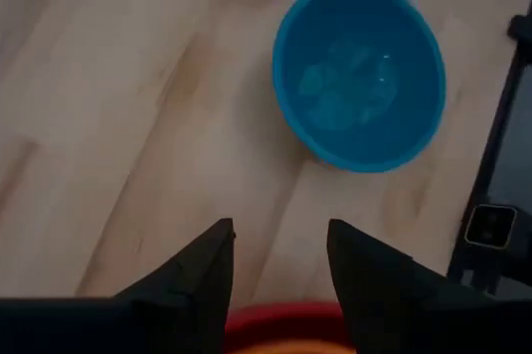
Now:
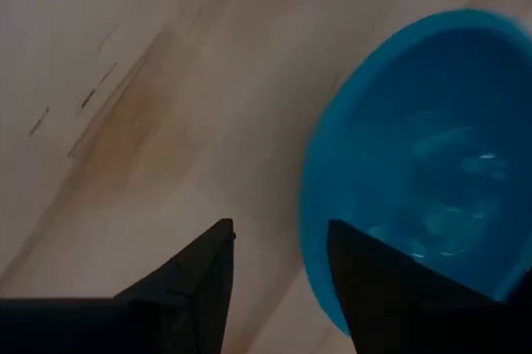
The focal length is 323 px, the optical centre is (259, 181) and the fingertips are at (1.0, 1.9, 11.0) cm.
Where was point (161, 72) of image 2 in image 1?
[199, 54]
